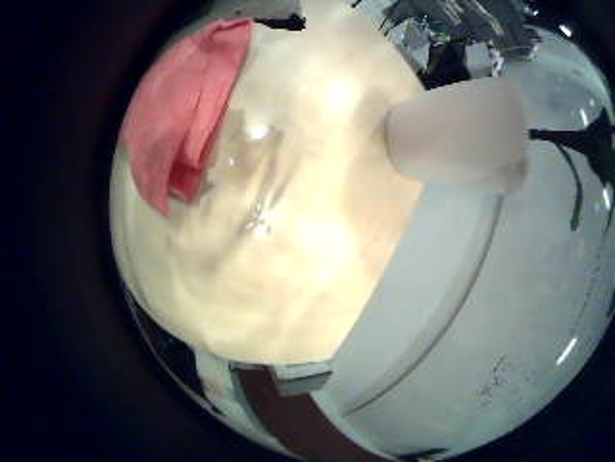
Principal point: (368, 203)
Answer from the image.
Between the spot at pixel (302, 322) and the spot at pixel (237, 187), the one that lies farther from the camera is the spot at pixel (302, 322).
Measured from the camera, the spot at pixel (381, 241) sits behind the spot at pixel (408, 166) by 5.7 centimetres.
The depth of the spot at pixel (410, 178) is 27.1 centimetres.
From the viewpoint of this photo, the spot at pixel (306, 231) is 19.2 centimetres away.
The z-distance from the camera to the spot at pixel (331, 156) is 19.3 centimetres.
